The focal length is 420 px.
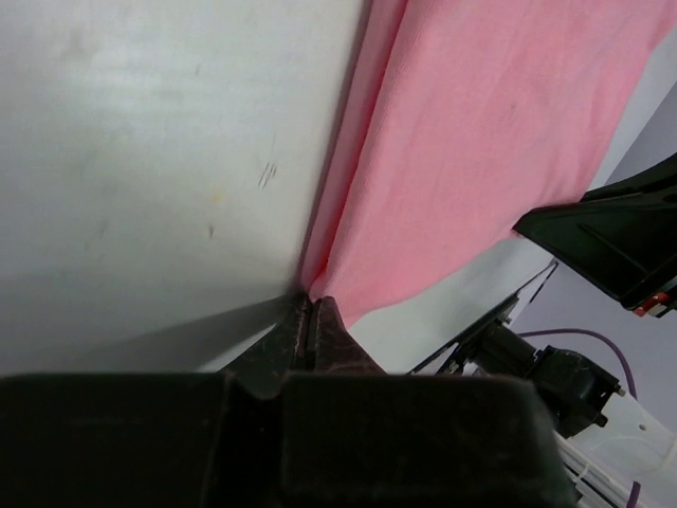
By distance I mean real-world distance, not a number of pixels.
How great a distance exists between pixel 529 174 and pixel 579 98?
0.04 m

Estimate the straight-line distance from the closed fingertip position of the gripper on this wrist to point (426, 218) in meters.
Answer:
0.06

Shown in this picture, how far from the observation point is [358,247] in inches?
5.44

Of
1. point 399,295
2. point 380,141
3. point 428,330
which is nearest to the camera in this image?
point 380,141

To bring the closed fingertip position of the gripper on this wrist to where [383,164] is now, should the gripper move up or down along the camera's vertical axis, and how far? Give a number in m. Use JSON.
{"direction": "up", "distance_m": 0.044}

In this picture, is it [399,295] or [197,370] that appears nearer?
[197,370]

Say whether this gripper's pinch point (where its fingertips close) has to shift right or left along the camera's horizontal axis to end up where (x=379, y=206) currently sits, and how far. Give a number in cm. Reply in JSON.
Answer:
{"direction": "right", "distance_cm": 2.1}

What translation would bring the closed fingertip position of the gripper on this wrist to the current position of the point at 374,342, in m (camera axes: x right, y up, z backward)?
(0.032, -0.034, -0.099)

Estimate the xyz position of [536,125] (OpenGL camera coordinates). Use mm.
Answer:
(96, 62, -192)

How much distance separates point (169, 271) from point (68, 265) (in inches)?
0.91

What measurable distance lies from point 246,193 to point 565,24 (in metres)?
0.15

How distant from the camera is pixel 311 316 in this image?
12.3cm

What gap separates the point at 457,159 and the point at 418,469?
5.64 inches

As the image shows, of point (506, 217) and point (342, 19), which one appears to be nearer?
point (342, 19)

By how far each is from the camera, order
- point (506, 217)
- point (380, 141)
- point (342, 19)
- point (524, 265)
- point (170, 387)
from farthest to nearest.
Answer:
point (524, 265) → point (506, 217) → point (380, 141) → point (342, 19) → point (170, 387)

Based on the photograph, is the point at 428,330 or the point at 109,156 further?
the point at 428,330

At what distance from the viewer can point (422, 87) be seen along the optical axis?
11.5 centimetres

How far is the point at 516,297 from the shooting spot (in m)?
0.59

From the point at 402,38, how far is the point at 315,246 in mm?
64

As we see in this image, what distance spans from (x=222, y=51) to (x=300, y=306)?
0.250ft

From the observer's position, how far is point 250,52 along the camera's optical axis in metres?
0.08

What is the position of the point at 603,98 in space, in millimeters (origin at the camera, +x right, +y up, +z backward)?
(161, 94, -242)

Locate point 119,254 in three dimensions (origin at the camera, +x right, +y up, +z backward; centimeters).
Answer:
(-4.4, 0.1, -8.5)

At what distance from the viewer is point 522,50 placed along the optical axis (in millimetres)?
144

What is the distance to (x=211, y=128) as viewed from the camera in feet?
0.28

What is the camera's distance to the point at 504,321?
584 millimetres

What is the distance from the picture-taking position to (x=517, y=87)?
0.518 ft
